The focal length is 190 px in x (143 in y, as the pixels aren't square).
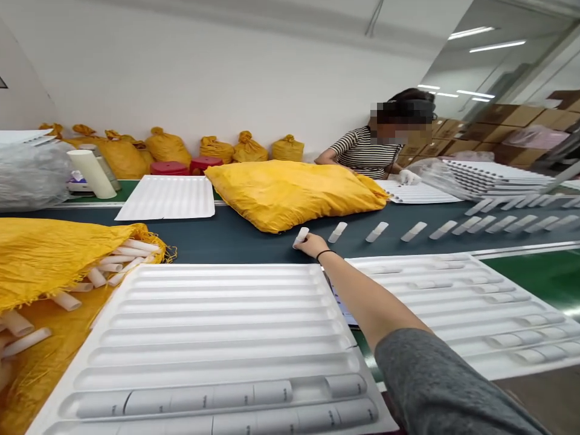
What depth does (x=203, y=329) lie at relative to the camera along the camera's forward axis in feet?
1.02

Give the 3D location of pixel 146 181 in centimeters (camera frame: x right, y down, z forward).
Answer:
(-64.0, -21.4, 74.6)

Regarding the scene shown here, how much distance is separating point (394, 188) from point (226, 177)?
3.182ft

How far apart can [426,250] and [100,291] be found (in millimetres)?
961

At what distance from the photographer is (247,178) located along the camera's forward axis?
62.1cm

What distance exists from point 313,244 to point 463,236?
2.439ft

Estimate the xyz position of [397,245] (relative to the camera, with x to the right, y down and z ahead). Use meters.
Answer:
(0.364, 0.132, 0.743)

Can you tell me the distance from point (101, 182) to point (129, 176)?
119.6 centimetres

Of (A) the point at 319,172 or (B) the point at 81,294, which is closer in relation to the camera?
(B) the point at 81,294

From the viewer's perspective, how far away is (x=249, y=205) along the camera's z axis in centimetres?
59.7

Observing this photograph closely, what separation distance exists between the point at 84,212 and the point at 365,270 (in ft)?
3.15

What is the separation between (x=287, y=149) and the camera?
2128mm

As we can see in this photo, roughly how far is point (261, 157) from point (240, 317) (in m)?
2.18

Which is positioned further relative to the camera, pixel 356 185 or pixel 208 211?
pixel 356 185

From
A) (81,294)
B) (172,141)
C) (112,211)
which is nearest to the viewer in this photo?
(81,294)

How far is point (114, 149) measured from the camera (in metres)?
1.33

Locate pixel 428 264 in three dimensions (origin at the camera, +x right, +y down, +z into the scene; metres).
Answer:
(0.381, 0.176, 0.616)

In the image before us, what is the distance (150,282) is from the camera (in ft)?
1.13

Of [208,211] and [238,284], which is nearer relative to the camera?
[238,284]

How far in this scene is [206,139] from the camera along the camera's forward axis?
6.626 ft

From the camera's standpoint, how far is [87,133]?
1.50 meters

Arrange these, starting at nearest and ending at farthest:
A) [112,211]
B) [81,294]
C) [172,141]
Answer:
[81,294] < [112,211] < [172,141]

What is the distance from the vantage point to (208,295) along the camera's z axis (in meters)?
0.36
